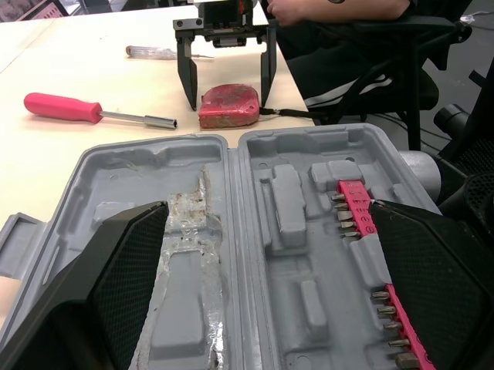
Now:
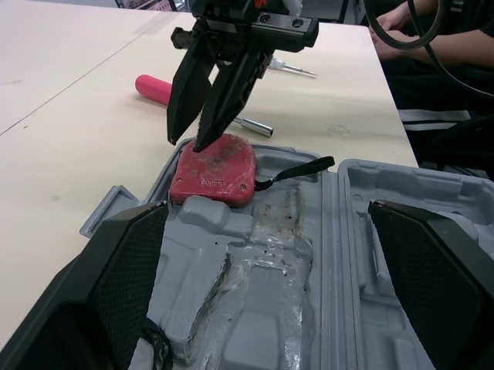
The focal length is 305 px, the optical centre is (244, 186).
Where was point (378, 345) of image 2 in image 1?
[288, 291]
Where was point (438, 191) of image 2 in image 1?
[330, 143]
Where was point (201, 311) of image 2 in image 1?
hidden
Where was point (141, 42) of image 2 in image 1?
[26, 56]
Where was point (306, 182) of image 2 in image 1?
[209, 163]
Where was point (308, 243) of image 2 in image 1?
[216, 219]
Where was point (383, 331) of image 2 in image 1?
[291, 278]
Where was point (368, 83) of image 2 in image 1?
hidden
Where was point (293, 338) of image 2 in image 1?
[216, 308]
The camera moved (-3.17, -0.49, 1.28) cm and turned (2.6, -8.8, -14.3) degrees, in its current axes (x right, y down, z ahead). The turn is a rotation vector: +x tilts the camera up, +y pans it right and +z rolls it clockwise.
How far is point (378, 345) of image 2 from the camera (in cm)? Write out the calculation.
Same point in image 1: (288, 291)
Lens distortion: small
With the camera's turn undone = (288, 291) rotated by (-2.6, 8.8, 14.3) degrees = (307, 324)
Disparity in x = 307 - 378 = -71 px
Pixels from centre = 307 - 244 = 63 px
Depth = (focal length * move right - pixels from centre * move ahead) / disparity = (305 * (-3.17) - 63 * 1.28) / (-71) = (-966.85 - 80.64) / (-71) = -1047.49 / (-71) = 14.8 cm
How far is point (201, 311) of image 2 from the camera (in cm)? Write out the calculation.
Same point in image 1: hidden, so can't triangulate
Depth ≈ 15.4 cm
